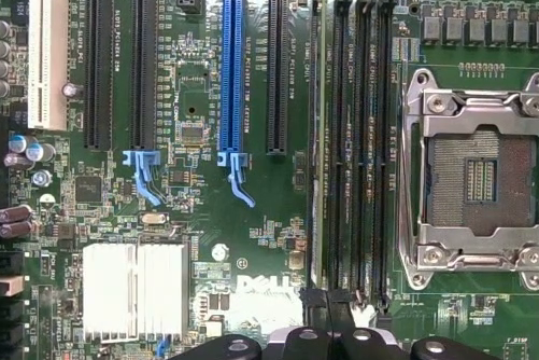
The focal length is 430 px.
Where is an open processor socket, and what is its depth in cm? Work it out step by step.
Pixel: (482, 178)
Opposite edges: (484, 270), (486, 90)
Apparent size = √((486 - 484)² + (270 - 90)²) = 180 px
True size ≈ 8.4 cm
Depth = focal length × true size / apparent size = 430 × 8.4 / 180 = 20.1 cm
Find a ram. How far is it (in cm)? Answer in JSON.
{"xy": [318, 123], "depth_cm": 19.5}
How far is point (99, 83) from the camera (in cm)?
19.1
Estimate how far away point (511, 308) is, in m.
0.201
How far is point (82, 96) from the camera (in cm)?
19.2
